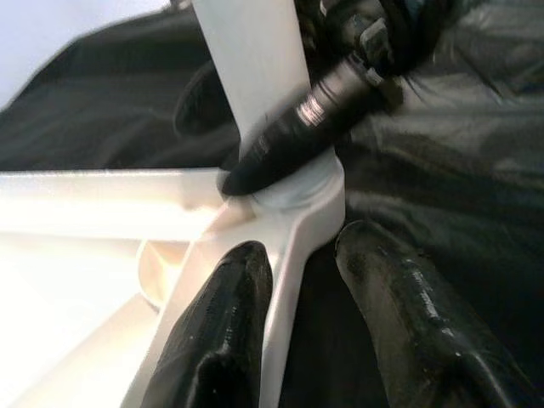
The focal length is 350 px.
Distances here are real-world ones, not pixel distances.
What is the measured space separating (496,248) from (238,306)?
148 millimetres

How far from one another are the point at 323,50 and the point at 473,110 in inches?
5.39

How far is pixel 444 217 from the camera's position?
0.593 ft

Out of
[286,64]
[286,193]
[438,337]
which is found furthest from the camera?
[286,193]

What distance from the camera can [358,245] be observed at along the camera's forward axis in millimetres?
88

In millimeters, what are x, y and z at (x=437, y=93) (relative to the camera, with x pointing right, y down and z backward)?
(115, -78, -242)

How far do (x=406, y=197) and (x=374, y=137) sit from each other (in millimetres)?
54

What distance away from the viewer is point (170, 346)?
2.52 inches

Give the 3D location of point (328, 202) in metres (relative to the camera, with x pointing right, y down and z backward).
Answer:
(0.027, -0.001, -0.171)

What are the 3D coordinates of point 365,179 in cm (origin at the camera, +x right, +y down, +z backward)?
(5.5, -1.5, -20.9)

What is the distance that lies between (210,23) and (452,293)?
11.7 centimetres

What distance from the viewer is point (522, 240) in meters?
0.163

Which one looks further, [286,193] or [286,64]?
[286,193]

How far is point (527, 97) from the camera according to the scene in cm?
22.0

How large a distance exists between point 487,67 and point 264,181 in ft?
0.677

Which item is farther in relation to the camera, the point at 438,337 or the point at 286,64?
the point at 286,64

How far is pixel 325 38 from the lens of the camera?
0.140m

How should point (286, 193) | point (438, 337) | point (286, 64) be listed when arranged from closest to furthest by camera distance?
point (438, 337) < point (286, 64) < point (286, 193)

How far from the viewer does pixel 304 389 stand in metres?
0.144

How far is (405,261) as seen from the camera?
0.236 ft

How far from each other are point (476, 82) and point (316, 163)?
0.165 metres

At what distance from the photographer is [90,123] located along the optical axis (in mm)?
344
